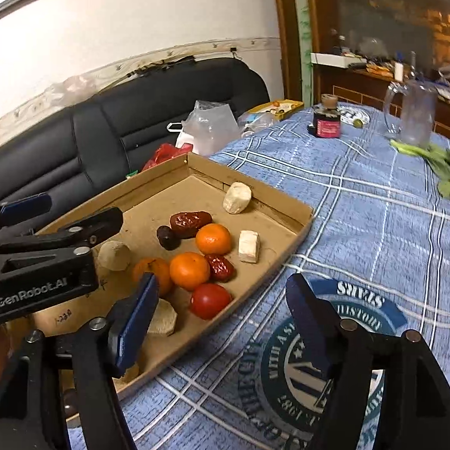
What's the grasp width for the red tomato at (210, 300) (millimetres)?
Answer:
31
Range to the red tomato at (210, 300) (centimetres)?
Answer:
17.2
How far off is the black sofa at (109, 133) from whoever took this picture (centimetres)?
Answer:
90.4
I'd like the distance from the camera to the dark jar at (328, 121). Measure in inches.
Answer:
15.8
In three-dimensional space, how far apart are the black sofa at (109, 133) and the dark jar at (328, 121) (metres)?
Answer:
0.870
